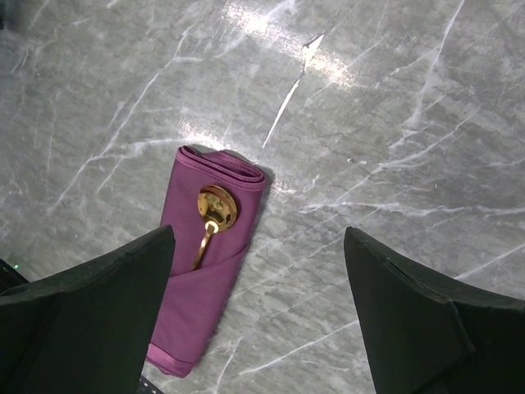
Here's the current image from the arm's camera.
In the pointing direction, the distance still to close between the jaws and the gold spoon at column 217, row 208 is 8.8 cm.
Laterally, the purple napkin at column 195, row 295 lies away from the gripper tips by 6.7 cm to the left.
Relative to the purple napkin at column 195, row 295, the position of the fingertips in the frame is higher.
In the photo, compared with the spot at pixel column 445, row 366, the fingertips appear higher.
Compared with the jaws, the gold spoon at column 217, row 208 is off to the left.
